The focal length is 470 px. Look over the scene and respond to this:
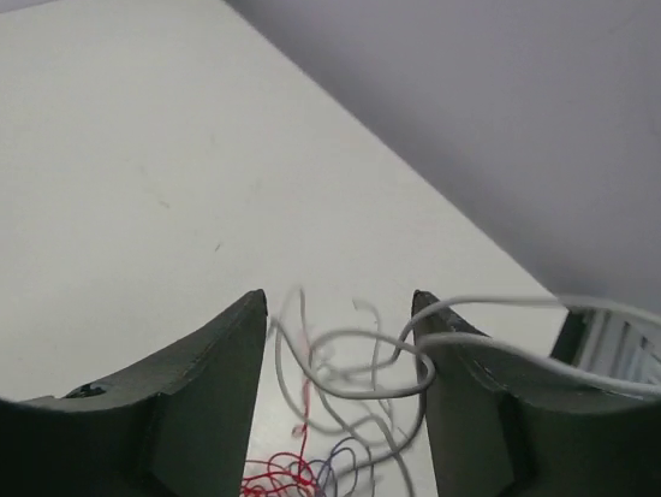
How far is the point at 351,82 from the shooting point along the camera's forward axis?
66.8cm

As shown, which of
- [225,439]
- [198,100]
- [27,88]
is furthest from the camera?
[198,100]

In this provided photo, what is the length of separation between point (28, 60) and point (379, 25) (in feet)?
1.326

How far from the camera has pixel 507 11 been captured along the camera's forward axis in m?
0.505

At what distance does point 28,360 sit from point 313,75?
0.524 m

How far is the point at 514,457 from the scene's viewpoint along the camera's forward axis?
60 millimetres

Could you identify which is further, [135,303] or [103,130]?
[103,130]

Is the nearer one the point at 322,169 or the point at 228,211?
the point at 228,211

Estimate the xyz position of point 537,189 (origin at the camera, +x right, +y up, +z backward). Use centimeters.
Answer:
(26.4, 7.5, -59.1)

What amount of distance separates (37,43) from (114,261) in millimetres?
284

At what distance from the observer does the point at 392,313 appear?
0.501m

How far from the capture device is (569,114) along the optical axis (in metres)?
0.524

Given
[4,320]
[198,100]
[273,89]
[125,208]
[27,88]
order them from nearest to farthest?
[4,320], [125,208], [27,88], [198,100], [273,89]

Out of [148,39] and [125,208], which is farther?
[148,39]

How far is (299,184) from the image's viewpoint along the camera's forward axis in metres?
0.550

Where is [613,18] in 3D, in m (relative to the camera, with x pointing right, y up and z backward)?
(0.280, 0.227, -0.453)

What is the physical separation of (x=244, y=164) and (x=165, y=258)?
15.1cm

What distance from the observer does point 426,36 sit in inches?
22.53

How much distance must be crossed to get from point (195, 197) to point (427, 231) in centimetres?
27.8

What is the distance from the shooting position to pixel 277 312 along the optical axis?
0.454 metres

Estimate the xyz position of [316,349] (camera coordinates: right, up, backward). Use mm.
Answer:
(-13, -95, -448)

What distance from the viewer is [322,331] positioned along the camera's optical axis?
460 millimetres

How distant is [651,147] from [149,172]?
0.530 m
